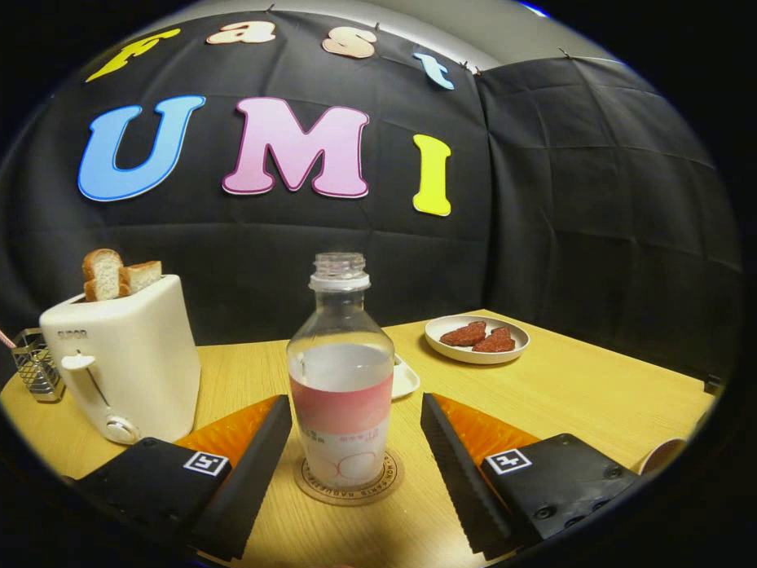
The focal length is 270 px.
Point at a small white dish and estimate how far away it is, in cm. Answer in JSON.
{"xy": [405, 378], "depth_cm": 35.8}
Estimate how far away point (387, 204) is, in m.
0.679
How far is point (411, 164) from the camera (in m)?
0.700
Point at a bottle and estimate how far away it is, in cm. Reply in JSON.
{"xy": [340, 378], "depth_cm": 12.3}
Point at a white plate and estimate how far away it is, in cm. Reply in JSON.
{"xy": [477, 350], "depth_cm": 42.1}
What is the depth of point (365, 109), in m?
0.589
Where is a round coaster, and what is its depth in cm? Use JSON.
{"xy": [348, 486], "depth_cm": 14.9}
